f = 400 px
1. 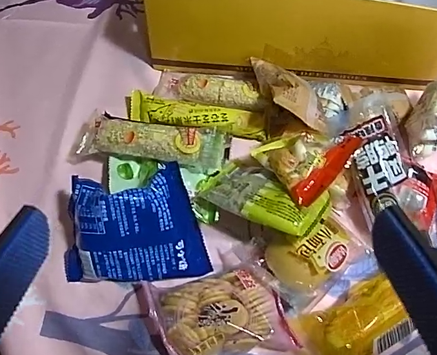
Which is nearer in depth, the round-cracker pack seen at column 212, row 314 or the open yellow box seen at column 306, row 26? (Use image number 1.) the round-cracker pack
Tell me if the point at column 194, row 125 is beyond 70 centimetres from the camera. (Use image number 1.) no
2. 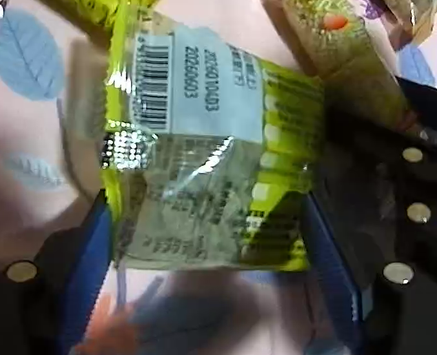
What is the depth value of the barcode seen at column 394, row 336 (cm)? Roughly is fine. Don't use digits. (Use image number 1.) twenty-six centimetres
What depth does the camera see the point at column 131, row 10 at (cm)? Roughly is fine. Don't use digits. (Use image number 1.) forty-five centimetres
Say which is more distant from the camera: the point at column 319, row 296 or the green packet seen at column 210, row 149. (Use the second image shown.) the point at column 319, row 296
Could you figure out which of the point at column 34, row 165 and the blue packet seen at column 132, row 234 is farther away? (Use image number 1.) the point at column 34, row 165
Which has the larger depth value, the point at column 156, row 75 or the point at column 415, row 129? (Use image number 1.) the point at column 156, row 75
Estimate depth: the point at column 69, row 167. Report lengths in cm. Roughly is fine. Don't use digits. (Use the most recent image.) thirteen centimetres
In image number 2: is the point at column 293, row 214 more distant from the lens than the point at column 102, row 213 yes
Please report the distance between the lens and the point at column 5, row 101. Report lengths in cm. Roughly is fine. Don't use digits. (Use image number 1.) thirty-nine centimetres
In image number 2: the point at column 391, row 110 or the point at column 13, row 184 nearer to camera the point at column 13, row 184
